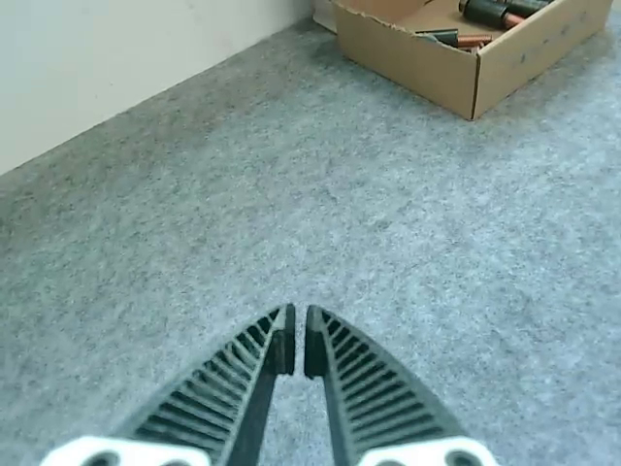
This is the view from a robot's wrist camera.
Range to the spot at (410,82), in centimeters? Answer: 33.0 centimeters or so.
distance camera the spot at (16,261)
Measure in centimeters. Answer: It's 30.3 centimeters away.
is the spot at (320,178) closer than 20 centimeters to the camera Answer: no
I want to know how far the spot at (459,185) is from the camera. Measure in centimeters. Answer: About 26.7 centimeters.
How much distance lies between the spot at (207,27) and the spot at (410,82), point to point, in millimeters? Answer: Looks like 196 millimeters.
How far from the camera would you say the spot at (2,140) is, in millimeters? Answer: Around 357 millimeters.
